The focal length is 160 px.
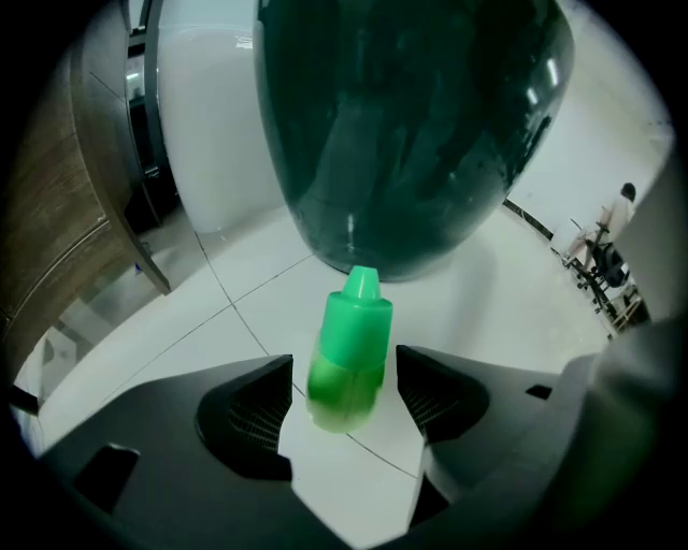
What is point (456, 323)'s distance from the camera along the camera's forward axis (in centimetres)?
29.6

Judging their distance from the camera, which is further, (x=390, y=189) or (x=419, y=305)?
(x=419, y=305)

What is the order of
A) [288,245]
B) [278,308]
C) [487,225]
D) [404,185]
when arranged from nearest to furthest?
1. [404,185]
2. [278,308]
3. [288,245]
4. [487,225]

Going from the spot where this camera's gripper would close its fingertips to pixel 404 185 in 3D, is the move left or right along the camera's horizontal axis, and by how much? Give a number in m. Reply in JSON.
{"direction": "right", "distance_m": 0.061}

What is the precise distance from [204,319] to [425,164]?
16.18 inches

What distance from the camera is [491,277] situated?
0.41m

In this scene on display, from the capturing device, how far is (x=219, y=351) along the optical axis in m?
0.21

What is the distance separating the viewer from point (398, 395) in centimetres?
20.2

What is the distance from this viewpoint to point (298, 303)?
0.963ft

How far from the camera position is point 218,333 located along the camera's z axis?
0.23m

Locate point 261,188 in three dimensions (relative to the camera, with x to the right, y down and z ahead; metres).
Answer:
(-0.265, -0.269, 0.455)

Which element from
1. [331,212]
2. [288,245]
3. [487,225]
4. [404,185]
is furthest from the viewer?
[487,225]

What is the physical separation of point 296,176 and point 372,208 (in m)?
0.12

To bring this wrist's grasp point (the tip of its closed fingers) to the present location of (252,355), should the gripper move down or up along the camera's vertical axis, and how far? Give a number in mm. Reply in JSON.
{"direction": "down", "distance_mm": 77}

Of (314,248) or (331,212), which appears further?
(314,248)

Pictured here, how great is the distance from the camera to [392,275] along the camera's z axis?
0.33m

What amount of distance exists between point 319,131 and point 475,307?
46.2 cm

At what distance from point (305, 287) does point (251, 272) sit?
0.13m

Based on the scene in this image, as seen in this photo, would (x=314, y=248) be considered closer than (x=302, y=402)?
No

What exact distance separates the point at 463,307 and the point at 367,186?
347 millimetres

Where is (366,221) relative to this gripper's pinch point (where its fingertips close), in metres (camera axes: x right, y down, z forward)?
(0.023, -0.126, 0.115)

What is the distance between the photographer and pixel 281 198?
537mm

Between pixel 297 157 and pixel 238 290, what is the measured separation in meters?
0.27

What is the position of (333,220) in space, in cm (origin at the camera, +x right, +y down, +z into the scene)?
(-1.6, -7.9, 24.2)

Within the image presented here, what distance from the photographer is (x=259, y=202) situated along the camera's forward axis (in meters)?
0.48

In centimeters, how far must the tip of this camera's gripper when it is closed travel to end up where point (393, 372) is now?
17.3

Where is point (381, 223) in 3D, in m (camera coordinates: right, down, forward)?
(0.052, -0.068, 0.221)
